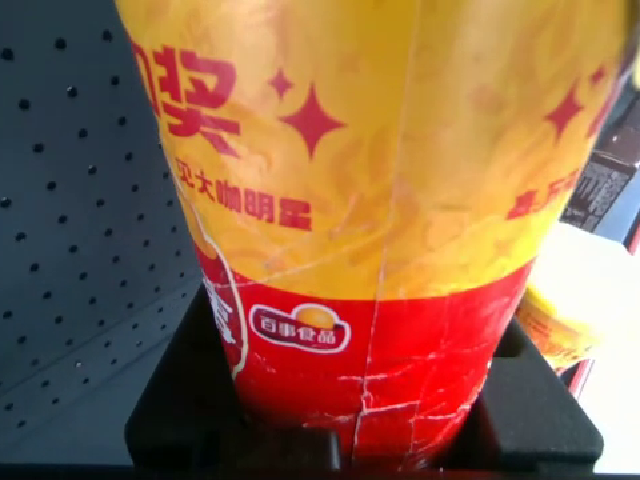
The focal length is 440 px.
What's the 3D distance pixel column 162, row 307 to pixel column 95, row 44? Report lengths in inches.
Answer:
8.2
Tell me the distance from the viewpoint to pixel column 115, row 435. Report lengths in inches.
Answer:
12.4
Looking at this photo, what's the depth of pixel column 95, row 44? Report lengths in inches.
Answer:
8.5
